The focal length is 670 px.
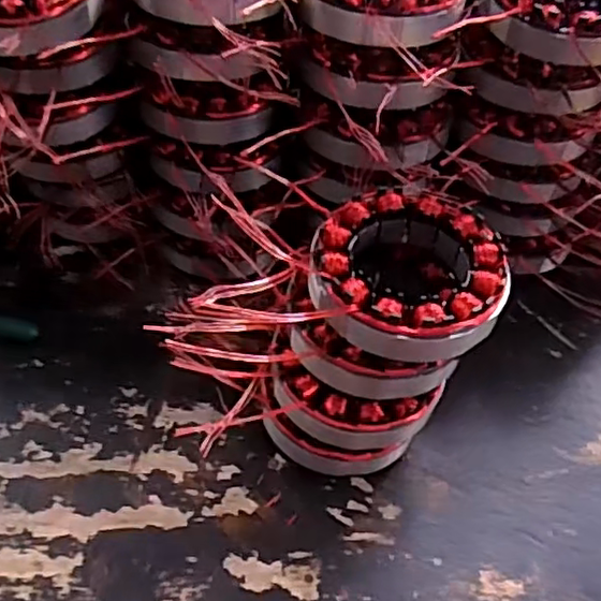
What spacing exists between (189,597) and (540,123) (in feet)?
0.990

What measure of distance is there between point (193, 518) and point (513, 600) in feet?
0.528

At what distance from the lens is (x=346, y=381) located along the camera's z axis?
314 mm

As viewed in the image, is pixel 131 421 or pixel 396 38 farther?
pixel 131 421

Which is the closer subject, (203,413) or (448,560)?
(448,560)

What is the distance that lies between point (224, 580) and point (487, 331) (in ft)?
0.564

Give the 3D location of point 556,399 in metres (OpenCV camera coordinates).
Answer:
(0.154, 0.059, 0.410)

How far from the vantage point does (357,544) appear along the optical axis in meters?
0.345

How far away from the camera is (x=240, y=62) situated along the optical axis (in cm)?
32.7

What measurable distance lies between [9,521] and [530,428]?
287mm

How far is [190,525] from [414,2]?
28.1cm

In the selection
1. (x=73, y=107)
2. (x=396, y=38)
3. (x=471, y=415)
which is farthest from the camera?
(x=471, y=415)

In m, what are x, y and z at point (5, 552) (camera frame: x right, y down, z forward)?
(-0.142, 0.121, 0.328)

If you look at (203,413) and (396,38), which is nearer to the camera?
(396,38)

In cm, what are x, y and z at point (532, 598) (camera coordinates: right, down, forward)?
(11.2, 14.4, 33.5)

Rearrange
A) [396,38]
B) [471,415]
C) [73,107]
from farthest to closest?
[471,415] > [73,107] > [396,38]

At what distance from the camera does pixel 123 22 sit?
35.5 centimetres

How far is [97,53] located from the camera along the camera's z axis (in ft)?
1.149

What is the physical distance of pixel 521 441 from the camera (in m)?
0.391

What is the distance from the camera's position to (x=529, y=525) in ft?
1.177

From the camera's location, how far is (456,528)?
0.354m

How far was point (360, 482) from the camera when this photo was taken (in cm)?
36.6

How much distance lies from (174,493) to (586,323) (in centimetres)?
27.8
